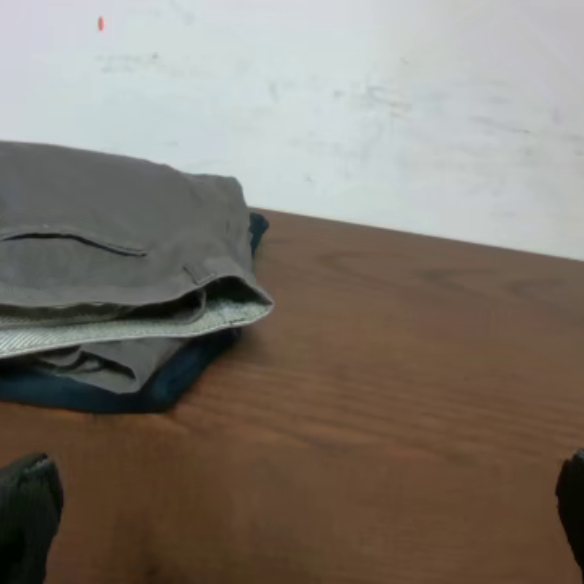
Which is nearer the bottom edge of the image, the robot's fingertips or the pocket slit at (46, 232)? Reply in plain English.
The robot's fingertips are closer to the bottom edge than the pocket slit at (46, 232).
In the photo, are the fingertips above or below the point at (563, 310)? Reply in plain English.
The fingertips appear below the point at (563, 310) in the photo.
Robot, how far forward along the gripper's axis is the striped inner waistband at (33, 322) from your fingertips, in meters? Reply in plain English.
Along where the gripper points, the separation between its tips and the striped inner waistband at (33, 322) is 0.162 m.
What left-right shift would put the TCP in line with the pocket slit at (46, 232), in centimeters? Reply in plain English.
To line the gripper up with the pocket slit at (46, 232), it needs to move 17.1 cm left.
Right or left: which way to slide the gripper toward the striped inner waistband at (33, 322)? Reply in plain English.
In the photo, the striped inner waistband at (33, 322) is found to the left of the gripper.
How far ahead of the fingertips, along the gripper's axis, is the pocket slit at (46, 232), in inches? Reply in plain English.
Along the tool axis, the pocket slit at (46, 232) sits beyond the tool tip by 9.8 in.
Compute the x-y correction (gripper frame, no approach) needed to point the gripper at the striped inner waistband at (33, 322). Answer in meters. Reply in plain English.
The in-plane displacement from the gripper axis to the striped inner waistband at (33, 322) amounts to 0.142 m left and 0.059 m down.
